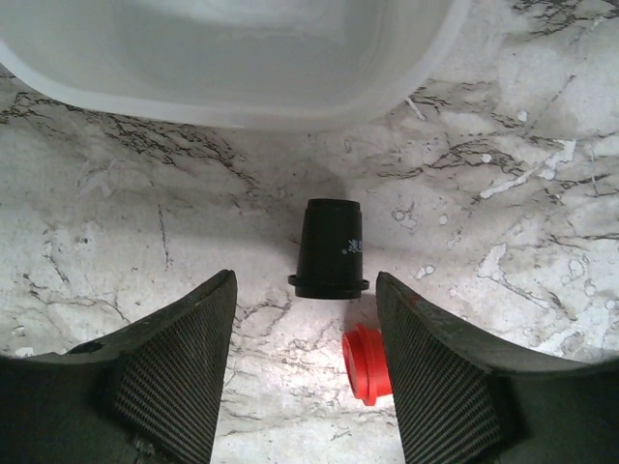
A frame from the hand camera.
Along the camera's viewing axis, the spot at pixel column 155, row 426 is 3.0 inches out.
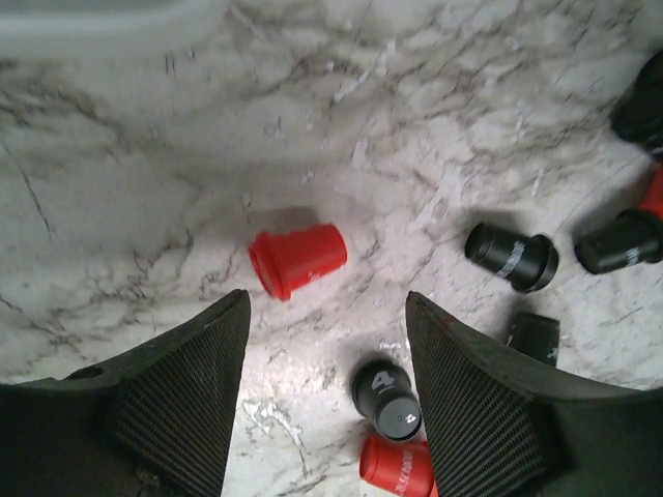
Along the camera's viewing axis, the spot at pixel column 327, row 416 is 9.4 inches out.
